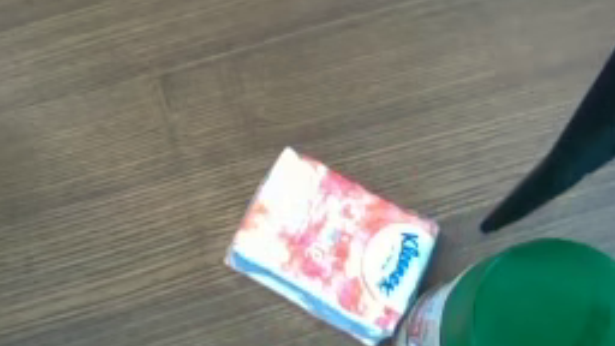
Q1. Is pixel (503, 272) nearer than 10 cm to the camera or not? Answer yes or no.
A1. no

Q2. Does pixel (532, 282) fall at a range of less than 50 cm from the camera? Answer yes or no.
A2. yes

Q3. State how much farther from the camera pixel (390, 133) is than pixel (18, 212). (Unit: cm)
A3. 5.1 cm

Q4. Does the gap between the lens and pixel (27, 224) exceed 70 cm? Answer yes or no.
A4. no

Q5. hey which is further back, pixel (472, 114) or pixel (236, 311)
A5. pixel (472, 114)

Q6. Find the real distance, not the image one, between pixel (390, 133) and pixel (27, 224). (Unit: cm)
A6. 17.1 cm

